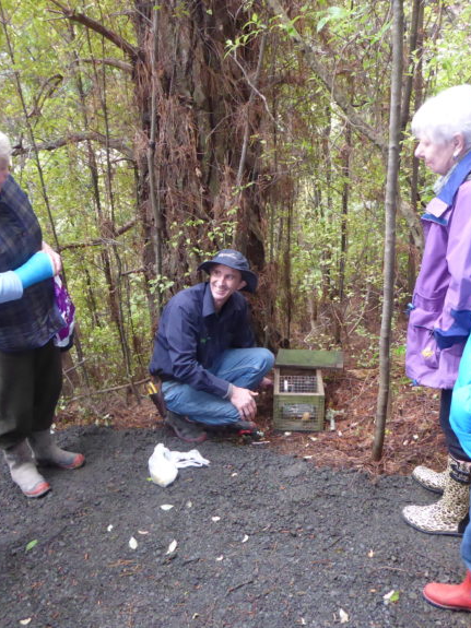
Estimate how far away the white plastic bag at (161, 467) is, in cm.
282.2
